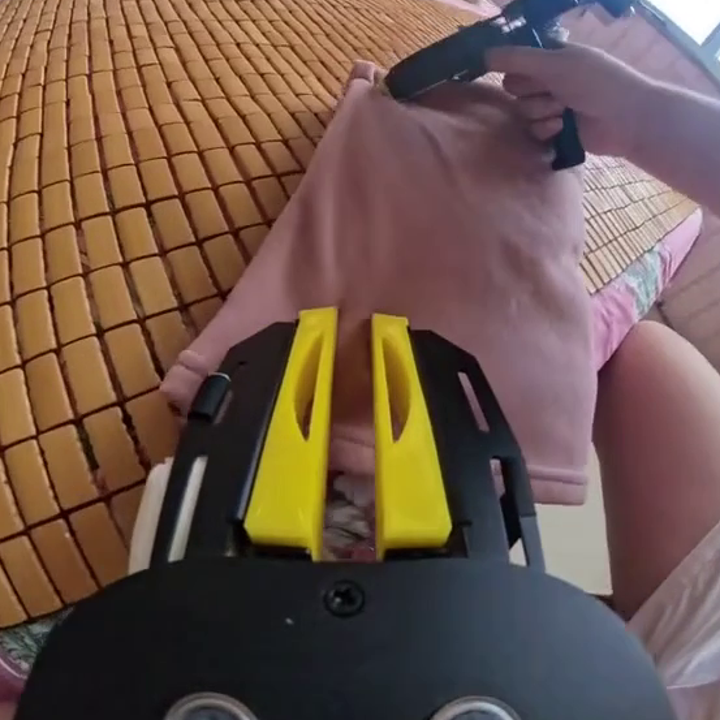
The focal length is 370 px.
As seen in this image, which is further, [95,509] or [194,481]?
[95,509]

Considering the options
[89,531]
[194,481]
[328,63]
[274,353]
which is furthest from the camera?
[328,63]

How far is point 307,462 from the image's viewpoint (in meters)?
0.077

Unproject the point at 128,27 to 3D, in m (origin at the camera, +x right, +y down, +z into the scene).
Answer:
(-0.288, -0.387, 0.268)

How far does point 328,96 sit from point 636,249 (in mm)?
487

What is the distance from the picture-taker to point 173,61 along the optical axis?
0.269m

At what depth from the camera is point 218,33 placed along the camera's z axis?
311mm

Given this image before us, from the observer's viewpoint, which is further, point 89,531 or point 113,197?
point 113,197

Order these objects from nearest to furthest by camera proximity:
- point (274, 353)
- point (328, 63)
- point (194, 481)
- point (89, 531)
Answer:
point (194, 481) → point (274, 353) → point (89, 531) → point (328, 63)

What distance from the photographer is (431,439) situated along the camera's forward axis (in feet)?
0.270

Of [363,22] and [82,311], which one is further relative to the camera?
[363,22]

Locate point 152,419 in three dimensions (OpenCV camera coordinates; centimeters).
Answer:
(-10.7, 3.4, 17.4)

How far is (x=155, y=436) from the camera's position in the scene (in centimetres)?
17.1

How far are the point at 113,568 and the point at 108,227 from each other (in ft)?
0.654

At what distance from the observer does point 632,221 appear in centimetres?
48.4

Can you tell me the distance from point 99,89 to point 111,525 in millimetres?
355

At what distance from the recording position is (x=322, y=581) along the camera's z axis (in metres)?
0.053

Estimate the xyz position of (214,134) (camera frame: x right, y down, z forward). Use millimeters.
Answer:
(-122, -182, 251)

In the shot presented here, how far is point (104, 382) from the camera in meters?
0.169

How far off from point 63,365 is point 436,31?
2.728ft

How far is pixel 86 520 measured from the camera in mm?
144

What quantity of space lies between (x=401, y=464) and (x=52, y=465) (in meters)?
0.180

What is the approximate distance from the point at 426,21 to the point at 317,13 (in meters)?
0.303
